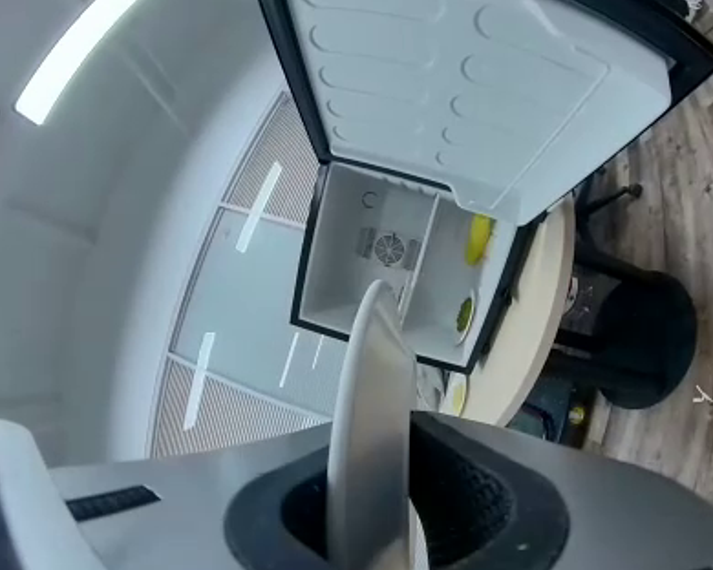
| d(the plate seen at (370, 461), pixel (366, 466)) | 2 mm |
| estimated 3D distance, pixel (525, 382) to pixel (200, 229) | 2207 mm |
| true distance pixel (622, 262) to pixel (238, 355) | 2088 mm |
